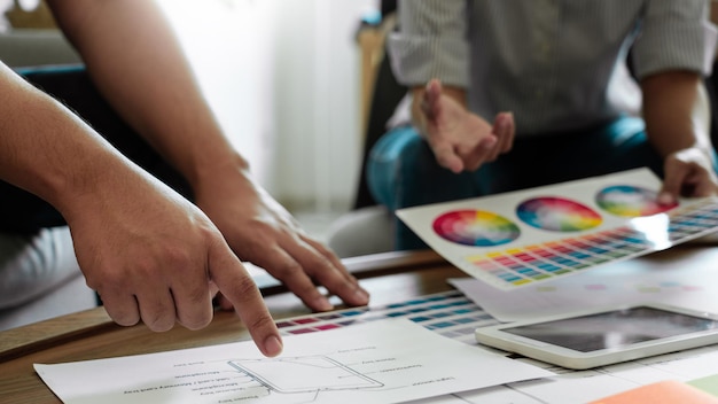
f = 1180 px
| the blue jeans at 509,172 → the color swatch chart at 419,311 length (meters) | 0.7 |
